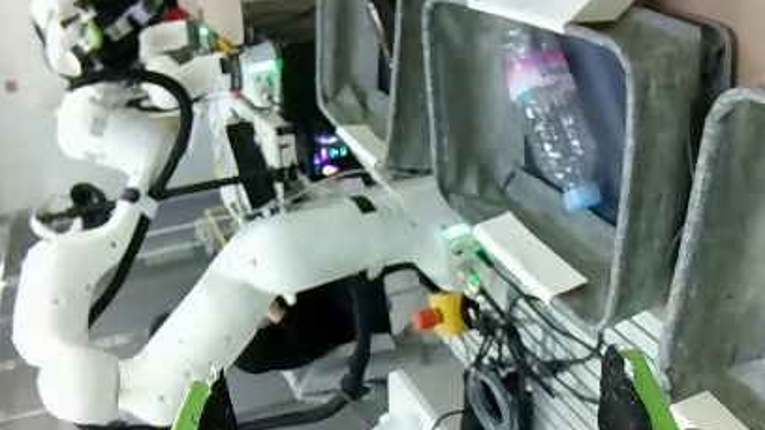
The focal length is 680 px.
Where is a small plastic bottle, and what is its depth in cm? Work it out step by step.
Position in the image: (542, 85)
Edges: (525, 129), (581, 108)
Size in the image = √((581 − 525)² + (129 − 108)²) = 60 px
Real size ≈ 5.4 cm
Depth = focal length × real size ÷ size in the image = 680 × 5.4 ÷ 60 = 61.2 cm
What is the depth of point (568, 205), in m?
0.583
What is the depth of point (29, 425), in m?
3.381
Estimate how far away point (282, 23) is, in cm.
218.9
